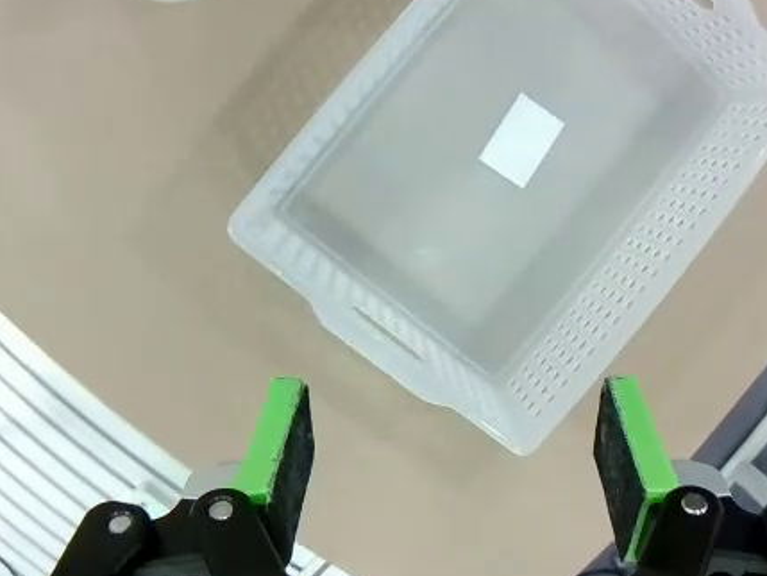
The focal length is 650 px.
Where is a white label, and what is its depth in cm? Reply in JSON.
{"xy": [521, 140], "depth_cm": 41.5}
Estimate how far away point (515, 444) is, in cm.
36.2
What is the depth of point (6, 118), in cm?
36.3
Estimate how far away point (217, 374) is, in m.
0.40
